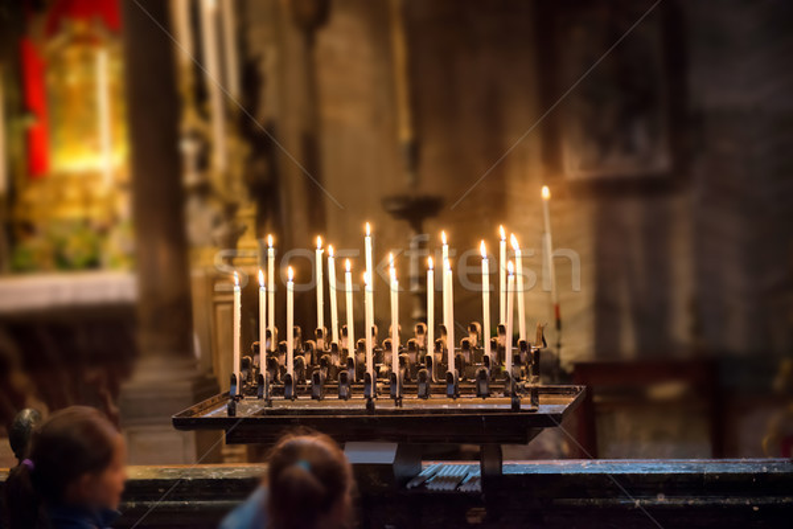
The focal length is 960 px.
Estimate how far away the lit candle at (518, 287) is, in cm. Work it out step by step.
Edge pixels: (515, 235), (523, 341)
Real size ≈ 31.3 cm
Apparent size = √((523 - 515)² + (341 - 235)²) = 106 px
Depth = focal length × real size / apparent size = 960 × 31.3 / 106 = 283.5 cm
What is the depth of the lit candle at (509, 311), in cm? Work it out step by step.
Edge pixels: (510, 261), (508, 375)
Real size ≈ 33.1 cm
Apparent size = √((510 - 508)² + (375 - 261)²) = 114 px
Depth = focal length × real size / apparent size = 960 × 33.1 / 114 = 278.7 cm
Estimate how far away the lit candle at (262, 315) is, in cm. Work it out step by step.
Edge pixels: (262, 270), (262, 374)
Real size ≈ 32.3 cm
Apparent size = 374 - 270 = 104 px
Depth = focal length × real size / apparent size = 960 × 32.3 / 104 = 298.2 cm
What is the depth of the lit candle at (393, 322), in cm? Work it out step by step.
Edge pixels: (393, 253), (395, 374)
Real size ≈ 35.3 cm
Apparent size = √((395 - 393)² + (374 - 253)²) = 121 px
Depth = focal length × real size / apparent size = 960 × 35.3 / 121 = 280.1 cm
